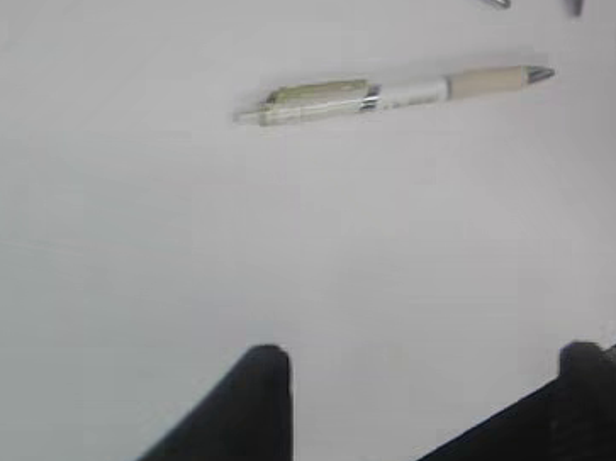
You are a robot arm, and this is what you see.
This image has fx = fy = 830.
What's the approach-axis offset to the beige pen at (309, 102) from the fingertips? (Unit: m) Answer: 0.246 m
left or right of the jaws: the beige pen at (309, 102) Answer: left
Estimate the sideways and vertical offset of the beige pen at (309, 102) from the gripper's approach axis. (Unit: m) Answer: 0.047 m to the left / 0.023 m down
